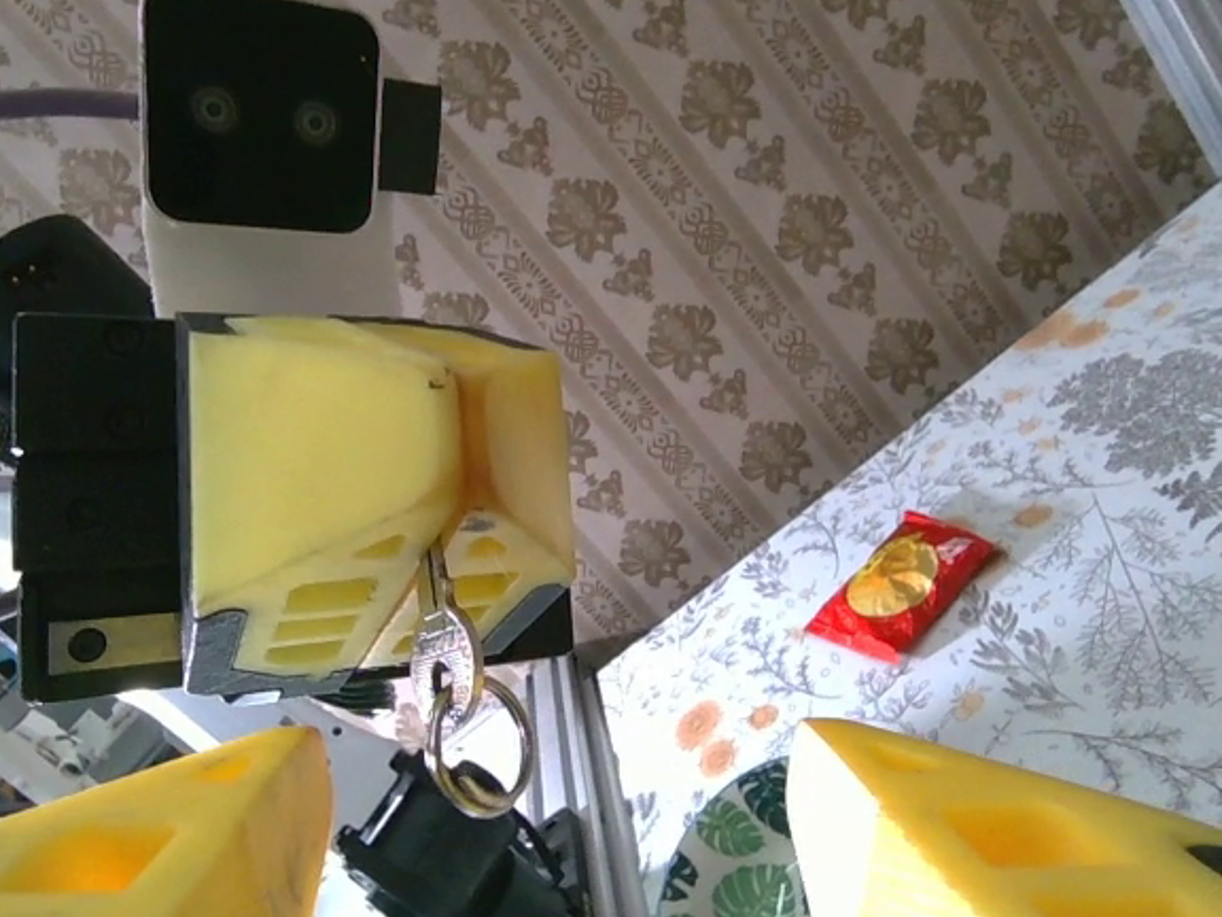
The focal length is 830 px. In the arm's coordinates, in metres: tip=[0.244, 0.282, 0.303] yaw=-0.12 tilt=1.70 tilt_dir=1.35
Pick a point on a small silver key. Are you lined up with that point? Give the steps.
Small silver key: at (433, 623)
Going straight down, the gripper lands at: (559, 763)
Offset right in the image ~ -0.003 m
Offset up in the image ~ 0.008 m
Image right, in the arm's axes = (cos(yaw), sin(yaw)) = (cos(-0.12), sin(-0.12)) = (0.993, -0.120)
Image up, in the arm's axes = (-sin(yaw), cos(yaw)) = (0.120, 0.993)
Move = offset right * image right + offset up * image up = -0.003 * (0.993, -0.120) + 0.008 * (0.120, 0.993) = (-0.002, 0.008) m
Target = tip + move = (0.244, 0.282) + (-0.002, 0.008) = (0.242, 0.290) m
Length of the move = sqrt((-0.002)**2 + 0.008**2) = 0.008 m
Lined up (within 0.02 m)? 0.008 < 0.02, so yes
